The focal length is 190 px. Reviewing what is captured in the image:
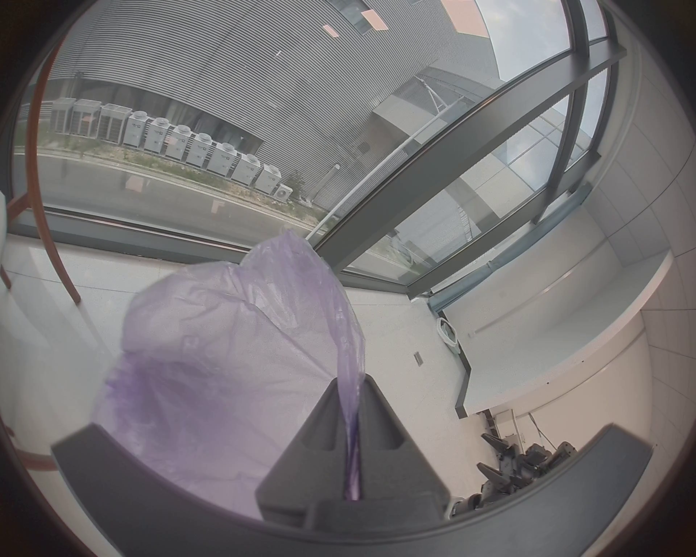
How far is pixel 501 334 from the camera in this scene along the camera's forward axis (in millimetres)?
2108

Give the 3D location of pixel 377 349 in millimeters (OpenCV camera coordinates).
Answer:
(183, 435, 1114)

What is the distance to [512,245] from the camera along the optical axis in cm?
190.0

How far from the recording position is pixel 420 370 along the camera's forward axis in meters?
1.357

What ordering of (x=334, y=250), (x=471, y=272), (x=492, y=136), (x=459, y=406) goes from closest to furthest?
(x=492, y=136)
(x=334, y=250)
(x=459, y=406)
(x=471, y=272)

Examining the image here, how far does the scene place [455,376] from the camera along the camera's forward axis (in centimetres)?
189.9

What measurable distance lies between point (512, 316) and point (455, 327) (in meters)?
0.850

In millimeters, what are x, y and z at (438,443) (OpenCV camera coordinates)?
(639, 1162, 982)

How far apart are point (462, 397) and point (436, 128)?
2.253 metres

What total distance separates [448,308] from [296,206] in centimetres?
274.3

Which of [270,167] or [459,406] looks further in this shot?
[459,406]

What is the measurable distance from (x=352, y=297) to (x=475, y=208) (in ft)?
3.578

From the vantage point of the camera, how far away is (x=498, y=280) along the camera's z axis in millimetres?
2244

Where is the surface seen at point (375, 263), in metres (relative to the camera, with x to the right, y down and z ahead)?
(0.199, -0.109, 1.322)

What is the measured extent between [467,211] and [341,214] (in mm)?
966

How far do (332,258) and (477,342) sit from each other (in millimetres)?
2641

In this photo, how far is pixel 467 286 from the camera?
2246 mm

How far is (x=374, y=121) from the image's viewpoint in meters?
0.482

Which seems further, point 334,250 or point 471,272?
point 471,272

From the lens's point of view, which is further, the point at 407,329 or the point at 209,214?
the point at 407,329

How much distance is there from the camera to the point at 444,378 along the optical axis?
5.300 ft

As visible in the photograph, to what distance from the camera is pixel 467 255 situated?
5.637 feet

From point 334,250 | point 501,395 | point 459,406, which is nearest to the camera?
point 334,250
